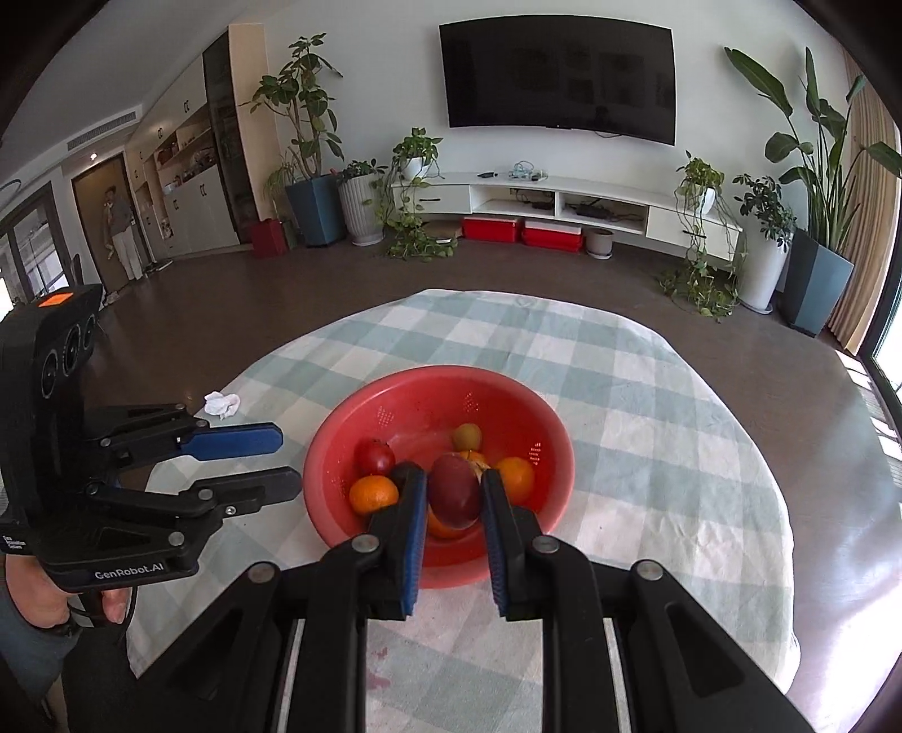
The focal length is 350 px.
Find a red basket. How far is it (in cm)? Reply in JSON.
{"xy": [415, 408], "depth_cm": 31.7}
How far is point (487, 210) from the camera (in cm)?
180.6
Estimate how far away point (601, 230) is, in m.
1.716
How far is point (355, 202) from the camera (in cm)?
194.7
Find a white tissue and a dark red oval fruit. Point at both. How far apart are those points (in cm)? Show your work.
White tissue: at (224, 405), depth ≈ 35.5 cm
Dark red oval fruit: at (455, 497), depth ≈ 11.1 cm
Offset in the image plane ≈ 27.9 cm
Depth offset = 35.5 - 11.1 = 24.4 cm
Distance = sqrt(offset in the image plane^2 + depth offset^2) = sqrt(27.9^2 + 24.4^2) = 37.1 cm
